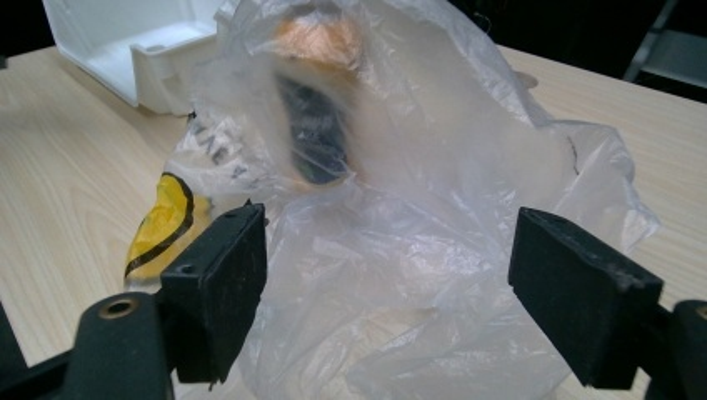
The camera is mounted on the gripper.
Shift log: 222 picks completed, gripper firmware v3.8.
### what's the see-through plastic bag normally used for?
It's normally used for carrying or storing things.

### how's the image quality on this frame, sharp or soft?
It's rather soft and a bit grainy, with fine detail blurred.

### Need the farther of the spot at pixel (72, 195) and the spot at (320, 100) from the camera.
The spot at pixel (72, 195).

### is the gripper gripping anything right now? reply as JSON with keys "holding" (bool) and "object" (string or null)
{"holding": false, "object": null}

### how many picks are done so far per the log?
The log says 222 picks are completed.

